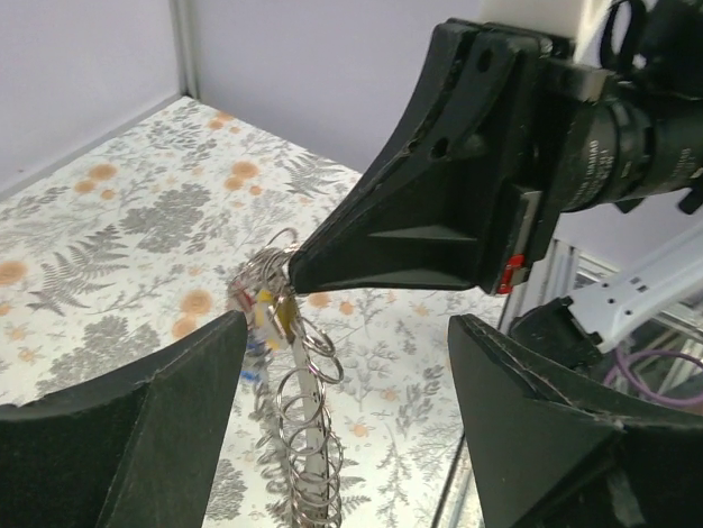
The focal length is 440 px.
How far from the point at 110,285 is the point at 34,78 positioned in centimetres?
33.4

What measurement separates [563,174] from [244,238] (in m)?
0.543

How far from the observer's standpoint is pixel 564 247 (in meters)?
0.755

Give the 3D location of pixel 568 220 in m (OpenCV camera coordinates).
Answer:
(0.372, -0.074, 0.739)

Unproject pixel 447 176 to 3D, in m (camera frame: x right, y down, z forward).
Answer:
(0.039, -0.035, 0.176)

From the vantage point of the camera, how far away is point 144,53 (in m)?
0.779

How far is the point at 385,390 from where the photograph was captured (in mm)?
529

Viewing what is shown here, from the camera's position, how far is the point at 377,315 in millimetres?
598

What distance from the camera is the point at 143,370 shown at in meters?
0.092

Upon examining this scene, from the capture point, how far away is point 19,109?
2.058ft

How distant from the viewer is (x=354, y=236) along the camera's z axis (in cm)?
17.7

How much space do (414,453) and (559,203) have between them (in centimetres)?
39.5

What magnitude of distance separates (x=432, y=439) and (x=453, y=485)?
5.2cm

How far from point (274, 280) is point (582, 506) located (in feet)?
0.464

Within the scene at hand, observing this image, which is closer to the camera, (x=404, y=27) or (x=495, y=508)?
(x=495, y=508)

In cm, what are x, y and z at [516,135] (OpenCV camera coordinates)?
(6.0, -4.7, 15.8)

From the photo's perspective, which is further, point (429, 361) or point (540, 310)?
point (429, 361)

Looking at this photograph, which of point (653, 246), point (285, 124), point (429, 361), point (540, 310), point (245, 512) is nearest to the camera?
point (245, 512)

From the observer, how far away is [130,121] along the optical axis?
0.788 meters

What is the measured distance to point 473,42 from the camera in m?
0.162

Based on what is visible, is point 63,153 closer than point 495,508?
No

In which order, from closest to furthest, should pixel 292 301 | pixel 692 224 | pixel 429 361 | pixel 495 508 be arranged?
pixel 495 508, pixel 292 301, pixel 429 361, pixel 692 224

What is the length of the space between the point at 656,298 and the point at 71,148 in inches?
33.35
